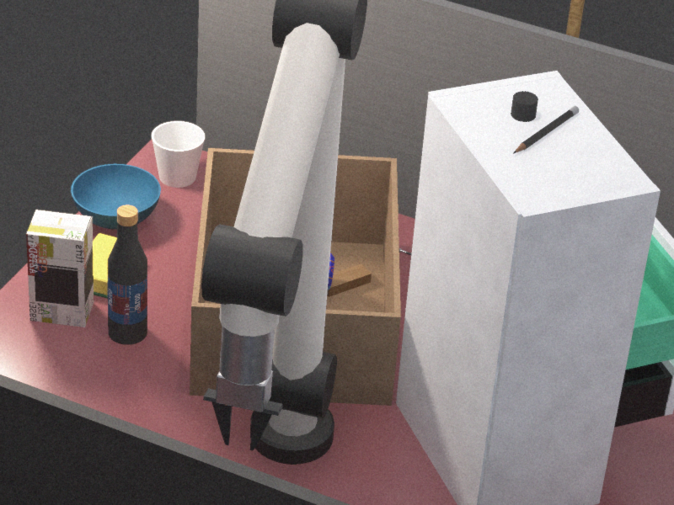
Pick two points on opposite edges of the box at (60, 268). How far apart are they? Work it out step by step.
True size: about 9.9 cm
Endpoints: (28, 268), (93, 268)
Size in pixels = 93 - 28 = 65 px
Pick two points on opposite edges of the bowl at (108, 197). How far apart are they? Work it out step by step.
True size: about 14.1 cm
Endpoints: (76, 205), (159, 185)
Size in pixels = sqrt((159 - 76)^2 + (205 - 185)^2) = 85 px
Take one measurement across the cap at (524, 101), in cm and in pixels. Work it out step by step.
True size: about 4.0 cm
Endpoints: (522, 121), (526, 91)
Size in pixels = sqrt((526 - 522)^2 + (121 - 91)^2) = 30 px
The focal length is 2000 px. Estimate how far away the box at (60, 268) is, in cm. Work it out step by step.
Depth = focal length * true size / size in pixels = 2000 * 9.9 / 65 = 304.6 cm
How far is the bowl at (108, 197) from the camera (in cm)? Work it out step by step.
Depth = focal length * true size / size in pixels = 2000 * 14.1 / 85 = 331.8 cm
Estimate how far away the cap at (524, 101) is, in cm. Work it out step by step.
Depth = focal length * true size / size in pixels = 2000 * 4.0 / 30 = 266.7 cm
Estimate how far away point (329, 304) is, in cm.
314.5
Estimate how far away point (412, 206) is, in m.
3.563
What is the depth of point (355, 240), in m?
3.272
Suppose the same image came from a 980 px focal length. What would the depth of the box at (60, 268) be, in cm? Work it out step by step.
Depth = focal length * true size / size in pixels = 980 * 9.9 / 65 = 149.3 cm
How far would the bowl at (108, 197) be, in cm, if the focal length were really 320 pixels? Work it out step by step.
Depth = focal length * true size / size in pixels = 320 * 14.1 / 85 = 53.1 cm
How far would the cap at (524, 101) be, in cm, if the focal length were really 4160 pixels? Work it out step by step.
Depth = focal length * true size / size in pixels = 4160 * 4.0 / 30 = 554.7 cm
